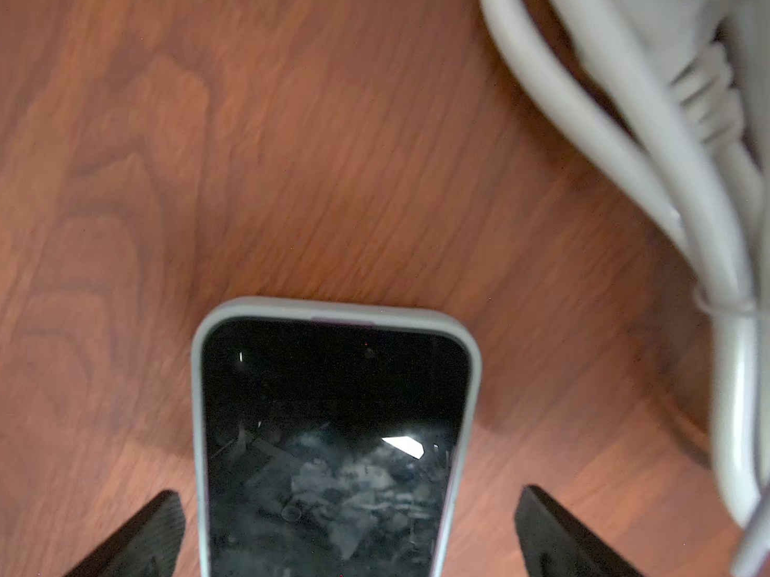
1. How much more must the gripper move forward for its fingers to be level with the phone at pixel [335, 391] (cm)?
1.1 centimetres.
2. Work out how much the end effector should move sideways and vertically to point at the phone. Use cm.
Left by 0.5 centimetres and up by 2.4 centimetres.
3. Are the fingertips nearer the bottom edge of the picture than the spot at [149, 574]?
No.
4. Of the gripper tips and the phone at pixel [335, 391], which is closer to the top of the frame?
The phone at pixel [335, 391].
